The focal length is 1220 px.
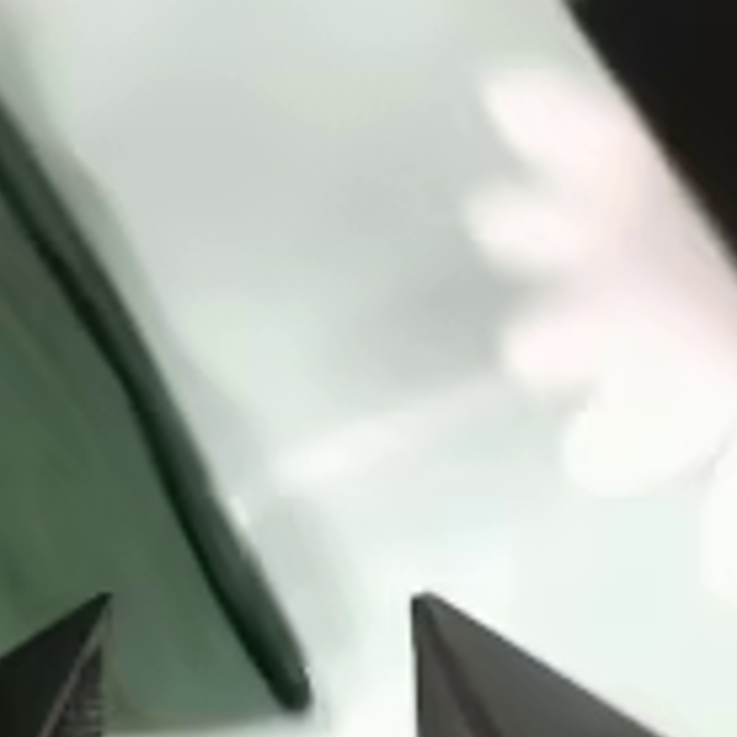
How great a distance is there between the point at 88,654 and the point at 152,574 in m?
0.114

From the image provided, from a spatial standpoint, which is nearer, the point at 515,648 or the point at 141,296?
the point at 515,648

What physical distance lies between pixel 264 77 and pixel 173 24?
0.068 feet

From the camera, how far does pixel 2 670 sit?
0.511 feet

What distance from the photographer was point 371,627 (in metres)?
0.259

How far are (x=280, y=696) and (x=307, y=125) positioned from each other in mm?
132

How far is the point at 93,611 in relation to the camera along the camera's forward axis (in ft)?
0.601

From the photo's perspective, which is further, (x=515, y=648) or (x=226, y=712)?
(x=226, y=712)

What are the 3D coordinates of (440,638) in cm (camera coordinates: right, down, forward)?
(1.0, 3.9, 17.9)

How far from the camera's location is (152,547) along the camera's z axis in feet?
0.910

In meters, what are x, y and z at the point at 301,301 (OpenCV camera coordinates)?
(-0.013, -0.013, 0.235)

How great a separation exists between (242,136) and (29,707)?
0.392ft

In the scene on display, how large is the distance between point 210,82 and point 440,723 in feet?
0.398

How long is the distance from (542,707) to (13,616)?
196mm

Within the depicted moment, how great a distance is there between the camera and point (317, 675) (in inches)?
10.66

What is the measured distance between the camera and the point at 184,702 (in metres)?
0.293

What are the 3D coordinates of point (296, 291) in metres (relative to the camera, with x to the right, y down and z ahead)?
(-0.014, -0.015, 0.235)

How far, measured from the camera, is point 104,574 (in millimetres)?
288

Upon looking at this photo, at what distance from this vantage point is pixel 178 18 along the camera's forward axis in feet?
0.736

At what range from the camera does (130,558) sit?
0.282 meters

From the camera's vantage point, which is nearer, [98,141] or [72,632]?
[72,632]
